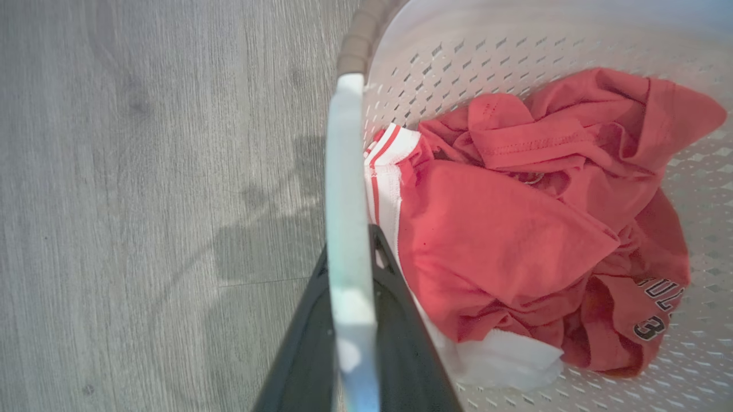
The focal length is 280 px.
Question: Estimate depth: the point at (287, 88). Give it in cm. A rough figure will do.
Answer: about 24 centimetres

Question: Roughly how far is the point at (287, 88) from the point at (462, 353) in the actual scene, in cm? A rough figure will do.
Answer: about 24 centimetres

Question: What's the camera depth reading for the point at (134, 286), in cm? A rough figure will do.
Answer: about 23 centimetres

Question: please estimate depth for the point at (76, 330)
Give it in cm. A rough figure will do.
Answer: about 23 centimetres

